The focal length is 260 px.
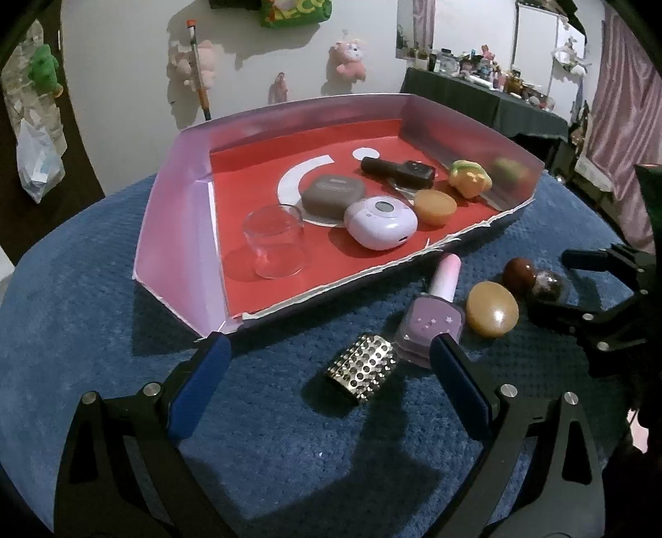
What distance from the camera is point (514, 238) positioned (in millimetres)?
195

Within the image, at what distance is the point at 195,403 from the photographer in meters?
0.071

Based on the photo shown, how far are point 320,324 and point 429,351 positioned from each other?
0.214 feet

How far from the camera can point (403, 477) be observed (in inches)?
3.43

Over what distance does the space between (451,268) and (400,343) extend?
0.208 feet

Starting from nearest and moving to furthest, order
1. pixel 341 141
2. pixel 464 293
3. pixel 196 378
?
1. pixel 196 378
2. pixel 464 293
3. pixel 341 141

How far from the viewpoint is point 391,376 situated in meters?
0.125

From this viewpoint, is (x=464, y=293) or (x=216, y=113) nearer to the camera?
(x=464, y=293)

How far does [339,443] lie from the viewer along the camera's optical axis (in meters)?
0.101

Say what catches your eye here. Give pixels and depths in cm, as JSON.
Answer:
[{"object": "studded cylinder", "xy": [362, 375], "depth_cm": 10.5}, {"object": "tray", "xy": [174, 232], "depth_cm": 14.6}]

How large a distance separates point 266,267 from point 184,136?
195 millimetres

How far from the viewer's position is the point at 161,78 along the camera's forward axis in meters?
0.736

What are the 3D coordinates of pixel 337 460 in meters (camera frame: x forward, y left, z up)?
(0.095, -0.004, -0.094)

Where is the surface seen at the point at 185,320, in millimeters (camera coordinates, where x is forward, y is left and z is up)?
(114, 73, -29)

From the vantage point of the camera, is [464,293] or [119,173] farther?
[119,173]

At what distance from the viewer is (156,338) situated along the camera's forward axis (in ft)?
0.447

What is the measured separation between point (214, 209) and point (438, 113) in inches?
11.62

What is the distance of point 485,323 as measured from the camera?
0.410 feet
